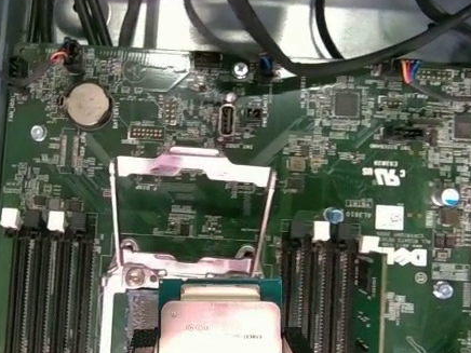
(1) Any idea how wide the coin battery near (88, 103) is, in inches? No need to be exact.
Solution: About 1 in across.
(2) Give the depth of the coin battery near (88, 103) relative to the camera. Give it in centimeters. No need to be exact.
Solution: Looks like 20 cm.
